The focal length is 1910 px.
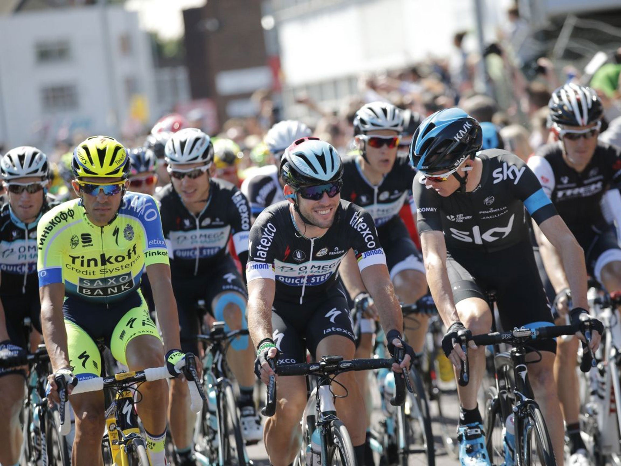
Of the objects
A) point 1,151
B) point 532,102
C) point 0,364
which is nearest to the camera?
point 0,364

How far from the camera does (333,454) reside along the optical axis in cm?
994

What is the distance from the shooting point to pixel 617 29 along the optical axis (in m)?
28.8

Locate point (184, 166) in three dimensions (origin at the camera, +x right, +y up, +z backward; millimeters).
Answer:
(-953, 501, -14437)

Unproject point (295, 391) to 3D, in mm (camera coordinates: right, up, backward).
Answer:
(-83, -890, -10742)

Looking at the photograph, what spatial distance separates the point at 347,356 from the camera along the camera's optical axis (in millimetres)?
10937

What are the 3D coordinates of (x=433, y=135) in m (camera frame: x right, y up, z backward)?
(0.69, 0.55, -10.73)

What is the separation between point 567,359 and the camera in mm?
13242

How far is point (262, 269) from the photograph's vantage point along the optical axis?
35.2 ft

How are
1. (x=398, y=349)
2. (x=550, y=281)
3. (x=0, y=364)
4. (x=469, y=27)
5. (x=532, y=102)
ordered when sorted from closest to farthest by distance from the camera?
1. (x=398, y=349)
2. (x=0, y=364)
3. (x=550, y=281)
4. (x=532, y=102)
5. (x=469, y=27)

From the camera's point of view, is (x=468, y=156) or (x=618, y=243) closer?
(x=468, y=156)

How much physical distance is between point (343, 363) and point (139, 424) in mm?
2218

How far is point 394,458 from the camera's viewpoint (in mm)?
13266

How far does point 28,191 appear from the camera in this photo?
13.8 meters

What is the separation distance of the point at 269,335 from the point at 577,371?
5.94m

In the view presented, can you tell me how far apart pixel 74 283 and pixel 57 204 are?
2425mm

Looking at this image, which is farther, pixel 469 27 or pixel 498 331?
pixel 469 27

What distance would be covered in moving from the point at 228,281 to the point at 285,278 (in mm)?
3373

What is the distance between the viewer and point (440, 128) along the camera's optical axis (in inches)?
423

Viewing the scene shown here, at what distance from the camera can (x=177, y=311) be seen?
43.7 feet

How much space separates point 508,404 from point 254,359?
397 centimetres

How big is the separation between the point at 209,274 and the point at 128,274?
10.2 ft
